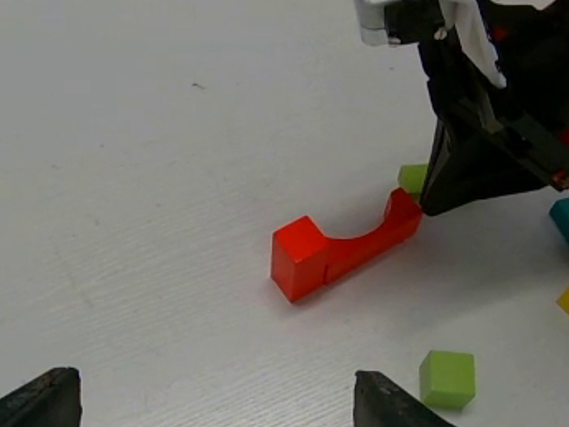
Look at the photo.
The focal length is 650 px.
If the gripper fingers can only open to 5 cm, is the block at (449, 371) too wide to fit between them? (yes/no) no
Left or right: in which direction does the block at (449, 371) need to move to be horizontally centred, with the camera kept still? left
